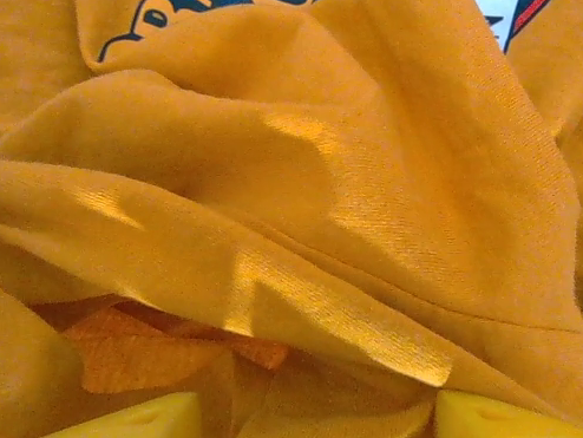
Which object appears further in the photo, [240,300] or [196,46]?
[196,46]

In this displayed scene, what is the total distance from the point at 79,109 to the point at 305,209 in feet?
0.205

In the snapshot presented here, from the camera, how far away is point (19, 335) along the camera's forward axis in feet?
0.314

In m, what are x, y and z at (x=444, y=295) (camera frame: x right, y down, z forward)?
(0.030, 0.015, 0.088)

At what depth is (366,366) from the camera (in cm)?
8.9

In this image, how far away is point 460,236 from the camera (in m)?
0.093

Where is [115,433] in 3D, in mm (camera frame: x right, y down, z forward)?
(-28, 34, 72)

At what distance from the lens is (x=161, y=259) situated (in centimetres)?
9.4

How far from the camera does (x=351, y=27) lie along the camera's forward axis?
0.384ft

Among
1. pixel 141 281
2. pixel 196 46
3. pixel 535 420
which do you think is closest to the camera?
pixel 535 420

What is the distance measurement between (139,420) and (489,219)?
76 millimetres

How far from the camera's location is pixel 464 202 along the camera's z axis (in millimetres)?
96

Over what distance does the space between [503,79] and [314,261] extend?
55 mm

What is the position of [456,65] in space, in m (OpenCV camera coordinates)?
(0.036, -0.033, 0.100)

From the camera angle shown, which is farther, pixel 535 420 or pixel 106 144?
pixel 106 144

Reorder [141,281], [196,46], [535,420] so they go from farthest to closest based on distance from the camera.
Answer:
[196,46]
[141,281]
[535,420]

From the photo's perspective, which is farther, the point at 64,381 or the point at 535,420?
the point at 64,381

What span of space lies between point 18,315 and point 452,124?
0.100m

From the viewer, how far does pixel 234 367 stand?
0.104 meters

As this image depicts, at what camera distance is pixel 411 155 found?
0.101m

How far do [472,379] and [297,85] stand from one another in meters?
0.075

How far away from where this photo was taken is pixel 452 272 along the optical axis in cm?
8.9

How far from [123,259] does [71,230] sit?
1.2 cm
